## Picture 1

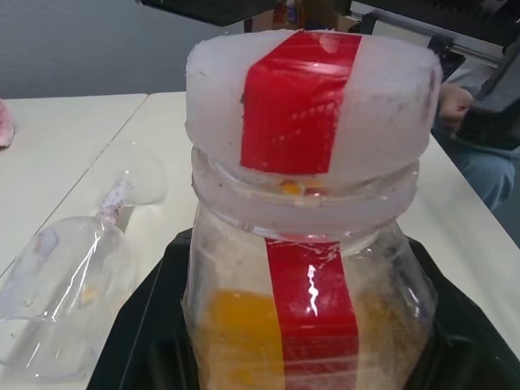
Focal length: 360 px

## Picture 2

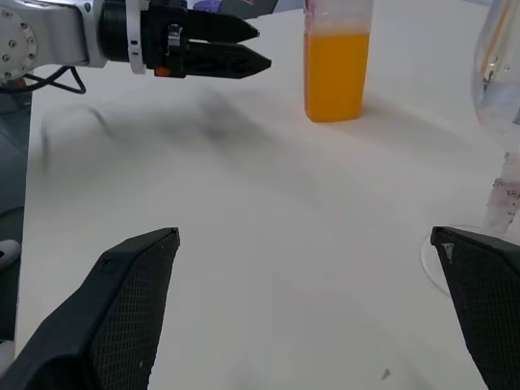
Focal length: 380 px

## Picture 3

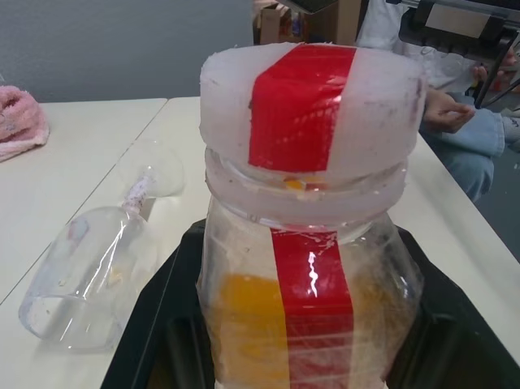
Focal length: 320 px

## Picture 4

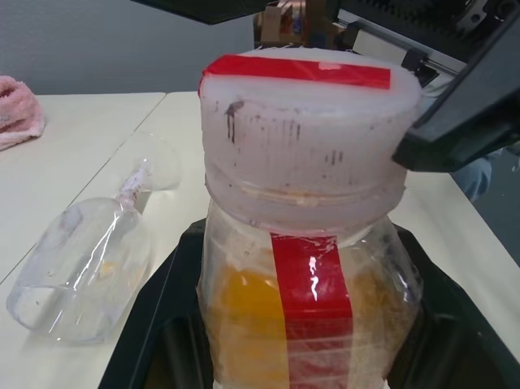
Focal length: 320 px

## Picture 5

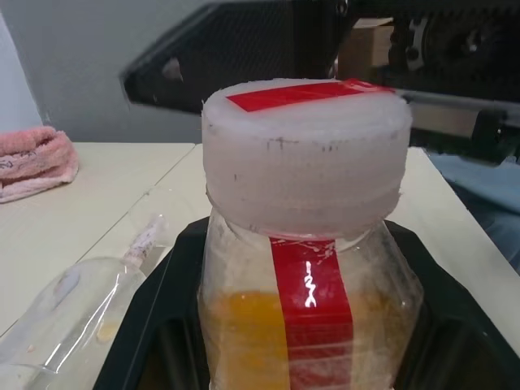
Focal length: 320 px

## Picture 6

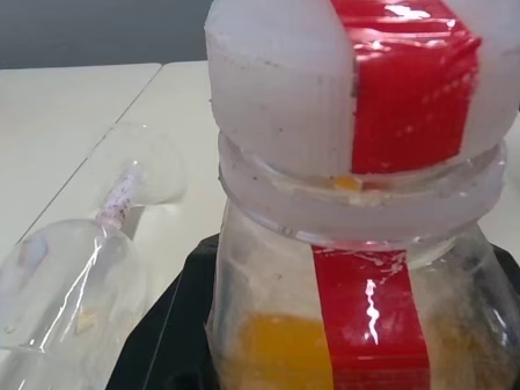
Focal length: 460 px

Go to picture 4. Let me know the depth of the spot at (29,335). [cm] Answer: 20.4 cm
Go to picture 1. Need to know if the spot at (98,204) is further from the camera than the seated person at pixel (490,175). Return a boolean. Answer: false
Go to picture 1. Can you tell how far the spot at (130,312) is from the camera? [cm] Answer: 6.3 cm
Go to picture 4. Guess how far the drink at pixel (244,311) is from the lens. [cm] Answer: 5.8 cm
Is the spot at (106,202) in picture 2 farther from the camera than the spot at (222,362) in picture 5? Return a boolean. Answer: true
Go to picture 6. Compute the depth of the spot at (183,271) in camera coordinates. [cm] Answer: 7.4 cm
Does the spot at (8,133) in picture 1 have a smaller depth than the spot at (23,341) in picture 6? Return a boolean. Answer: false
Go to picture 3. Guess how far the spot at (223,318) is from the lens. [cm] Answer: 6.0 cm
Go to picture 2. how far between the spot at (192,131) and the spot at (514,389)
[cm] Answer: 33.9 cm
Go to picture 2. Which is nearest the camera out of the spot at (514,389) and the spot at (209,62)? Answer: the spot at (514,389)
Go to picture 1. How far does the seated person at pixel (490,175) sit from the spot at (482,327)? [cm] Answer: 92.6 cm
